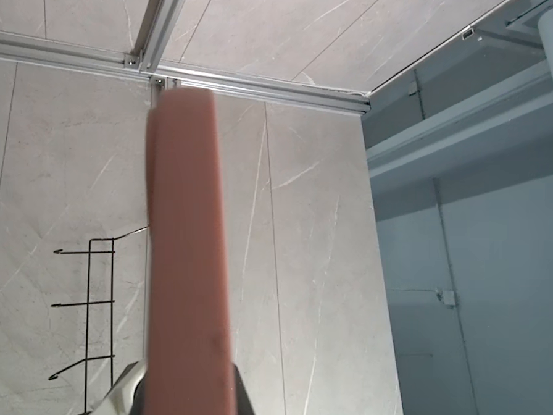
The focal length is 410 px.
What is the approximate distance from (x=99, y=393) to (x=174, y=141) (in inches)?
26.48

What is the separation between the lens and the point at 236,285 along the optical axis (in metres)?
0.78

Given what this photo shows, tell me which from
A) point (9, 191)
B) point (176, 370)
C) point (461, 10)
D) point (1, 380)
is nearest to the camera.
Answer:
point (176, 370)

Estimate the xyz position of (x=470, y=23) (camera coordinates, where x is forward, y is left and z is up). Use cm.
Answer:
(77.1, -32.6, 30.2)

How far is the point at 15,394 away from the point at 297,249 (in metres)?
0.54

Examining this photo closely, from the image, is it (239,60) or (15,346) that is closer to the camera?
(15,346)

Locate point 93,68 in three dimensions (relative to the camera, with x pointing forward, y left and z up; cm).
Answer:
(71.3, 34.6, 24.6)

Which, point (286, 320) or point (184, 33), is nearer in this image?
point (184, 33)

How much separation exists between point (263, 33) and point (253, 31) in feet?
0.06

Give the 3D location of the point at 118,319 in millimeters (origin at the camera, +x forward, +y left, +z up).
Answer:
(666, 261, -171)

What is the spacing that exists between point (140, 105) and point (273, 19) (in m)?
0.29

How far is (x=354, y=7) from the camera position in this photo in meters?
0.69

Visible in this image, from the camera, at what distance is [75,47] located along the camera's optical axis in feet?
2.26

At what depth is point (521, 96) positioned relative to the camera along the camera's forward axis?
2.40 metres

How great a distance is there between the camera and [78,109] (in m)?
0.70

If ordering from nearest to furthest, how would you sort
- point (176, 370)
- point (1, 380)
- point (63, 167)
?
point (176, 370) → point (1, 380) → point (63, 167)

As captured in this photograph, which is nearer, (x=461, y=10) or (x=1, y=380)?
(x=1, y=380)

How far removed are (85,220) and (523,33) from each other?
2.08 metres

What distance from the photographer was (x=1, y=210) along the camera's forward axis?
23.99 inches

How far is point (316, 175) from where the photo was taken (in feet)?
3.03

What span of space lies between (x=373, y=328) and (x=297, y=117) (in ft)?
1.41

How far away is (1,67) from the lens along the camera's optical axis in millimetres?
643

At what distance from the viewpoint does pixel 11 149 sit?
63.2 cm
